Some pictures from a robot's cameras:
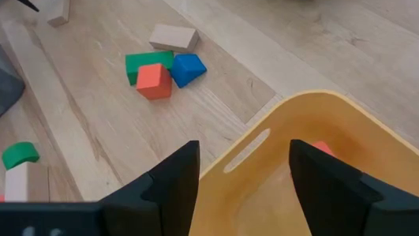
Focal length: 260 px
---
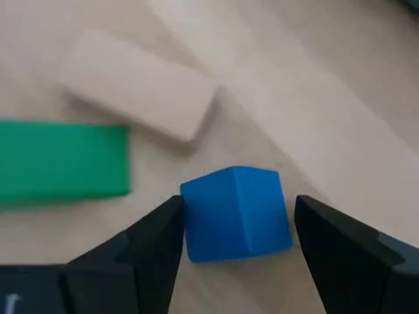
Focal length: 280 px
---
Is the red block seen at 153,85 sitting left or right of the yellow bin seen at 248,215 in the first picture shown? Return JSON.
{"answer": "left"}
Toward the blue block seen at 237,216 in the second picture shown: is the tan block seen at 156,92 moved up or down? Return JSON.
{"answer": "down"}
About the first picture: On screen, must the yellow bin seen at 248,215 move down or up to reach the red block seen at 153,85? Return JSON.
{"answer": "up"}
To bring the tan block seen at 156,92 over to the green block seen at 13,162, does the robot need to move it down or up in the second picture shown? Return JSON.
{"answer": "down"}
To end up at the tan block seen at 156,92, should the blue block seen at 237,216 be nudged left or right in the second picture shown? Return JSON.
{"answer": "left"}
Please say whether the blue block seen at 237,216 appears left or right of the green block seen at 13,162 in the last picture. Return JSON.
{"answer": "right"}
